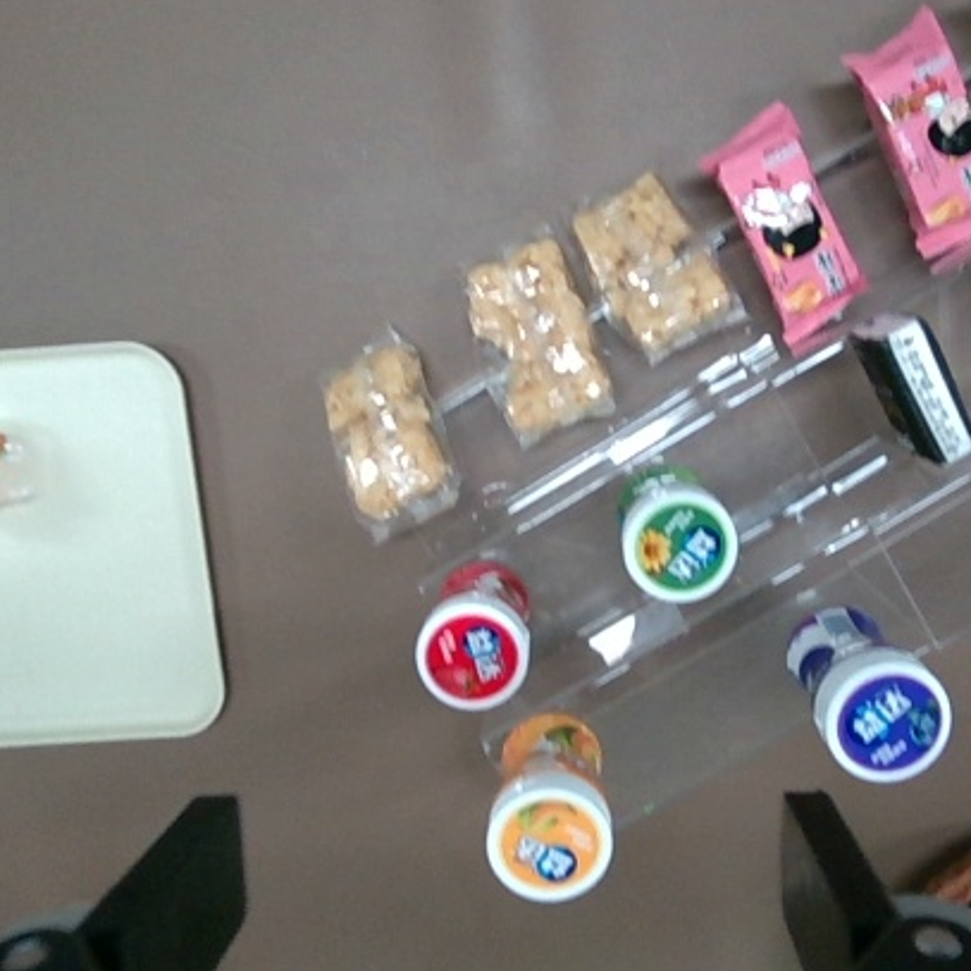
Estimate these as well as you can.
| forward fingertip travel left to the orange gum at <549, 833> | 9 inches. |
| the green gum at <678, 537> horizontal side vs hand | Right. |
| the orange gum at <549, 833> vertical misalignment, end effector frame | 5 inches down. |
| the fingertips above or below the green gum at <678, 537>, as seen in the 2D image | Below. |
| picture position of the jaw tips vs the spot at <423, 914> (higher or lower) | Higher. |
